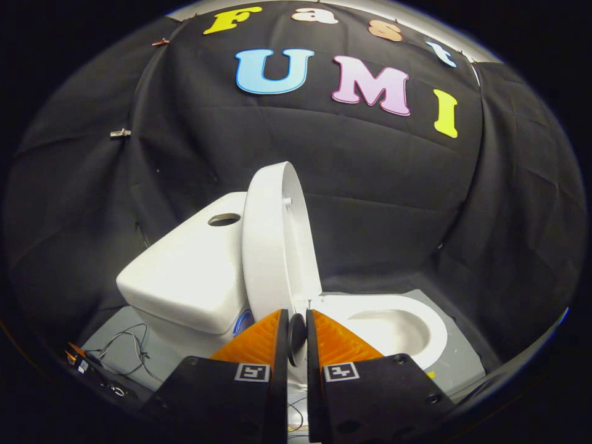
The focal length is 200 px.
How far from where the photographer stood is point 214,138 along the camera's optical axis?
726mm

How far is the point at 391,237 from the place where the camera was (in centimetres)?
97.5

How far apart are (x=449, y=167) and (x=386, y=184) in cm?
40.2

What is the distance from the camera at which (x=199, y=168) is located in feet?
2.605

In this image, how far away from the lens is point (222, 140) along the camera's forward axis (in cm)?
73.5

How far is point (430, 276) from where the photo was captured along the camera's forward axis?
1.110m

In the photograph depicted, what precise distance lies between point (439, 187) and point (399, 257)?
1.715 feet

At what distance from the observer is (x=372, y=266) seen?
1.077m

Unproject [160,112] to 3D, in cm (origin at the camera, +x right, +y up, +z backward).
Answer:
(-65.2, 60.7, -62.9)

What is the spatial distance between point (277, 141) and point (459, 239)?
3.880 feet

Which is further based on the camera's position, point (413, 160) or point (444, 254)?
point (444, 254)

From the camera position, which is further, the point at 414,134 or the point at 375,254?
the point at 375,254

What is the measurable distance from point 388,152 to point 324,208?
1.374 ft

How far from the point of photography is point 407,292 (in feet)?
3.629

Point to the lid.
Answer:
(268, 246)

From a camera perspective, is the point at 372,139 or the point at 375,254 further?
the point at 375,254

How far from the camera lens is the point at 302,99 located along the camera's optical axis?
657 mm

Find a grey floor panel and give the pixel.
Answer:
(465, 364)

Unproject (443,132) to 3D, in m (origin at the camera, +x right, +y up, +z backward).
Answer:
(0.726, 0.514, -0.667)
